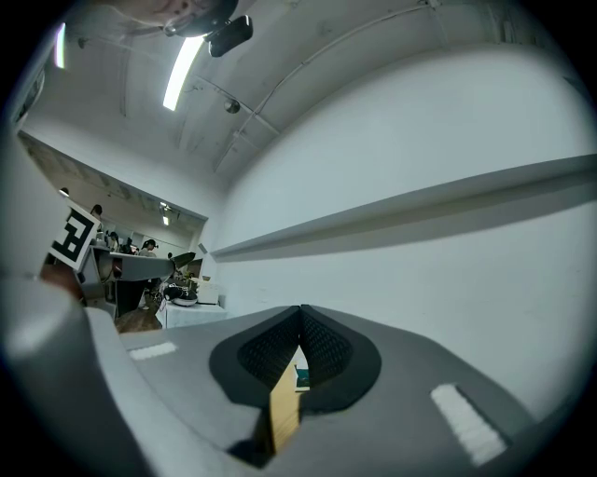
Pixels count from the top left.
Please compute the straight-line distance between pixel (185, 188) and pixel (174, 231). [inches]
approximately 172.3 inches

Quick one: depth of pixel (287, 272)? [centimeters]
approximately 95.4 centimeters

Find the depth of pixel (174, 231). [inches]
approximately 189.3 inches

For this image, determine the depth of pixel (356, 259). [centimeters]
approximately 65.7 centimeters

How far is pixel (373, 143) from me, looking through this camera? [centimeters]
approximately 60.4 centimeters

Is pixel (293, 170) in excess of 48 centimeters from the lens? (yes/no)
yes

